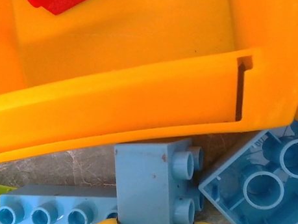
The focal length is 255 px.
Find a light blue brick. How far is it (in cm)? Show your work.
Location: (153, 206)
Edges: (119, 220), (194, 218)
Span in the image = sqrt((194 - 119)^2 + (220 - 218)^2) = 75 px
Physical span ≈ 2.4 cm
Distance = focal length * physical span / span in the image = 255 * 2.4 / 75 = 8.2 cm
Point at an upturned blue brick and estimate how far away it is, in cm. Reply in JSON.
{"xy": [287, 174], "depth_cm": 9.2}
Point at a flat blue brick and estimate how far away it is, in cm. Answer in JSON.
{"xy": [48, 216], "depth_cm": 10.2}
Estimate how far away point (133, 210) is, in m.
0.080
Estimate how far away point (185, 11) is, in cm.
10.5
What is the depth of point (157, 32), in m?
0.108
